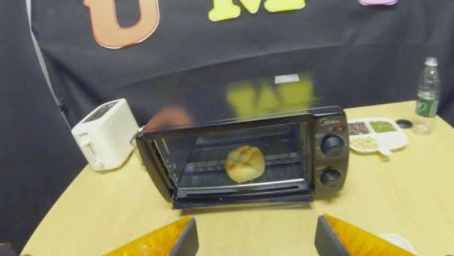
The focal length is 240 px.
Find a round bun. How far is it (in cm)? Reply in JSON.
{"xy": [243, 160], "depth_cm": 45.8}
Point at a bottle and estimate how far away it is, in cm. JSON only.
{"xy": [429, 86], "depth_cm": 48.3}
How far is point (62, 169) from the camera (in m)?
0.752
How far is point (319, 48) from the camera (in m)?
0.820
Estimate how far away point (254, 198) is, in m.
0.440
